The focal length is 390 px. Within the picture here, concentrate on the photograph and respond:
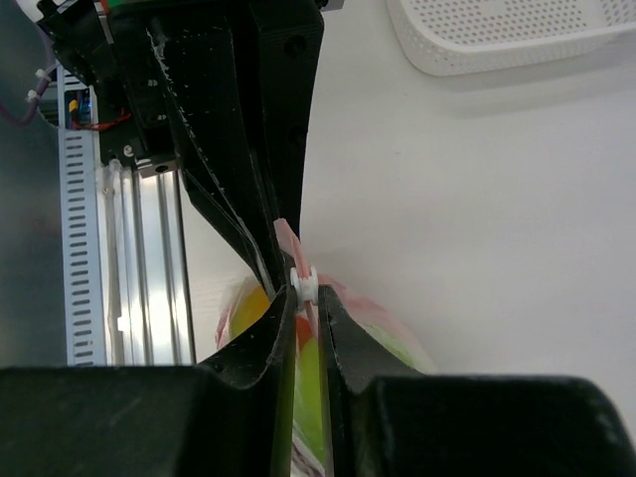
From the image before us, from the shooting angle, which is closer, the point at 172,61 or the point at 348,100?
the point at 172,61

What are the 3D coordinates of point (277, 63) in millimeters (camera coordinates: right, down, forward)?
(-13, -56, 122)

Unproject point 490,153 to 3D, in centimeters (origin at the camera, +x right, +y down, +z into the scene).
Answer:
(22.6, -11.6, 50.8)

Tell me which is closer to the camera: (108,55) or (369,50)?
(108,55)

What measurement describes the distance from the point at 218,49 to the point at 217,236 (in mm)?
357

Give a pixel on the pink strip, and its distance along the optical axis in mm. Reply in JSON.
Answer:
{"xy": [286, 238], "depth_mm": 158}

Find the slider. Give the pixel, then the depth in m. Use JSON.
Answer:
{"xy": [303, 281], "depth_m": 0.154}

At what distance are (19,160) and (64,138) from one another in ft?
0.184

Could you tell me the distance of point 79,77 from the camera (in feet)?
1.247

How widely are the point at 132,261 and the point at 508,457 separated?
18.32 inches

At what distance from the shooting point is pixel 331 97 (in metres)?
0.503

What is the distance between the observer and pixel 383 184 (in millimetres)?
485

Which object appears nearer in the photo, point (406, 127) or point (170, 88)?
point (170, 88)

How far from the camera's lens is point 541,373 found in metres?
0.454

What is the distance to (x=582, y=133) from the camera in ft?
1.733

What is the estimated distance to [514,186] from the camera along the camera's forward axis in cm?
50.1

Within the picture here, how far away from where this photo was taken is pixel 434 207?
485mm

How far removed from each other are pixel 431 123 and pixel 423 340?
277 mm

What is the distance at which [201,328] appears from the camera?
16.94 inches
